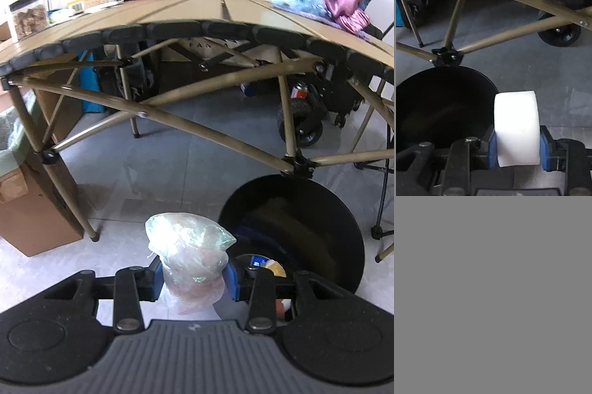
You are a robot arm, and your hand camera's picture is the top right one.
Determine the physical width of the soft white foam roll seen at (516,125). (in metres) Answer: 0.027 metres
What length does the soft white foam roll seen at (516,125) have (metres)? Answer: 0.048 metres
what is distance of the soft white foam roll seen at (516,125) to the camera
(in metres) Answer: 0.125 metres
